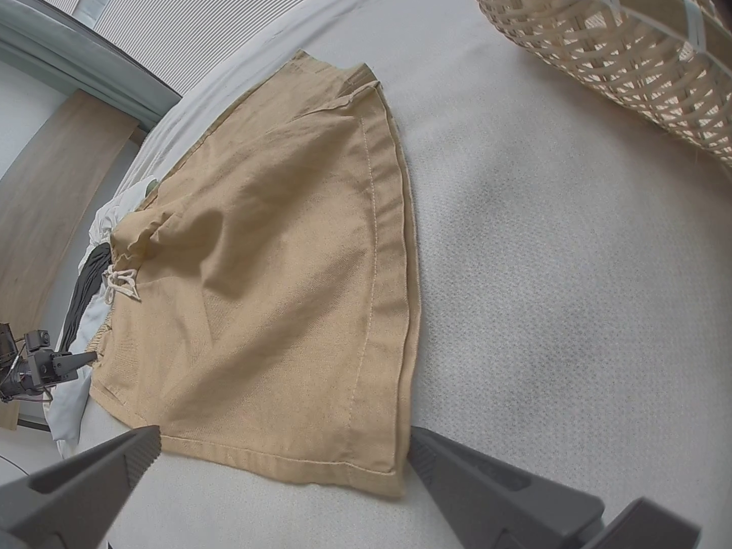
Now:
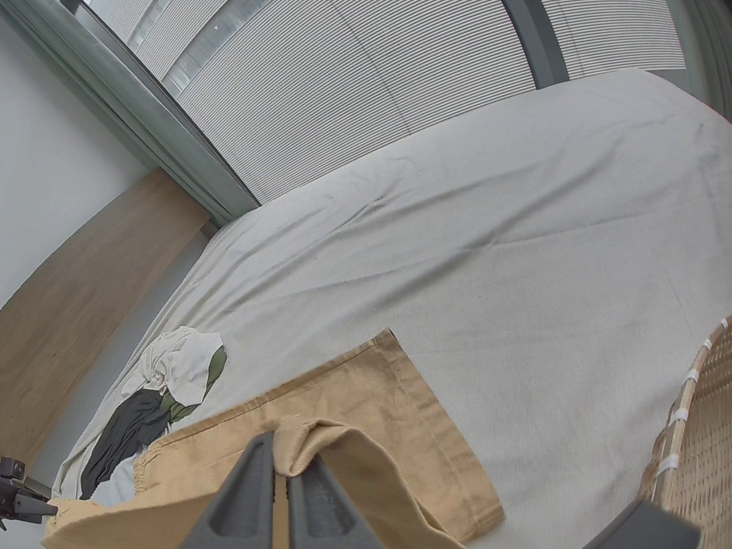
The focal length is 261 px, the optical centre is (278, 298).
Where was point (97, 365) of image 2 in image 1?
[60, 281]
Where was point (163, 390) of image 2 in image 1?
[112, 241]
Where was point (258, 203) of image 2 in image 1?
[182, 95]
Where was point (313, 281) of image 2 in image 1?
[224, 97]
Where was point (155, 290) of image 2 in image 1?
[99, 200]
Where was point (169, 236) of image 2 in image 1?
[101, 147]
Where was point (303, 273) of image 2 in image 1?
[216, 99]
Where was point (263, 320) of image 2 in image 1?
[187, 143]
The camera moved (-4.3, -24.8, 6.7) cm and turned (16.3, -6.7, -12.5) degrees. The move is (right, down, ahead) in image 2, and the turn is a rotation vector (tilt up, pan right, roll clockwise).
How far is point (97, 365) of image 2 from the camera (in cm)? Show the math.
Same point in image 1: (60, 281)
Lens distortion: too large to triangulate
Estimated depth ≈ 87.9 cm
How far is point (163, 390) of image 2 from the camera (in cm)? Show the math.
Same point in image 1: (112, 241)
Lens distortion: too large to triangulate
Estimated depth ≈ 53.4 cm
